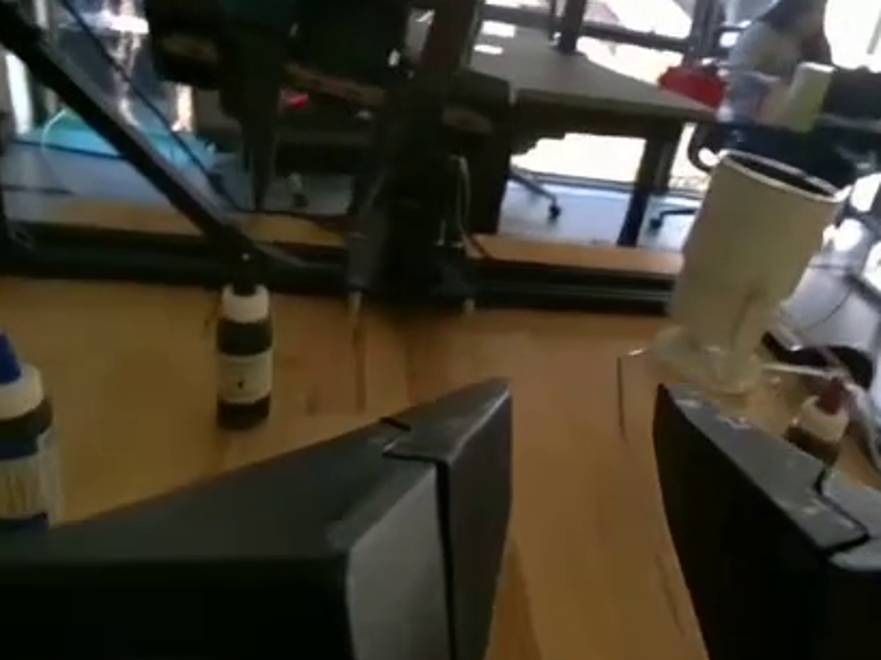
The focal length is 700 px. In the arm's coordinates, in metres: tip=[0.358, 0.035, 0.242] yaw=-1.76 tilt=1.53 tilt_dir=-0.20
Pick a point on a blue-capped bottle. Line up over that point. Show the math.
Blue-capped bottle: pixel (9, 405)
Spot straight below the gripper: below the picture
Offset right in the picture ≈ -0.234 m
Offset up in the picture ≈ 0.184 m
Picture right, in the arm's axes = (cos(yaw), sin(yaw)) = (cos(-1.76), sin(-1.76)) = (-0.188, -0.982)
Picture up, in the arm's axes = (-sin(yaw), cos(yaw)) = (0.982, -0.188)
Move = offset right · picture right + offset up · picture up = -0.234 · (-0.188, -0.982) + 0.184 · (0.982, -0.188) = (0.225, 0.195) m
Target = tip + move = (0.358, 0.035) + (0.225, 0.195) = (0.583, 0.230) m
Length of the move = √(0.225² + 0.195²) = 0.298 m
Lined up before the move (within 0.02 m)? 0.298 ≥ 0.02, so no
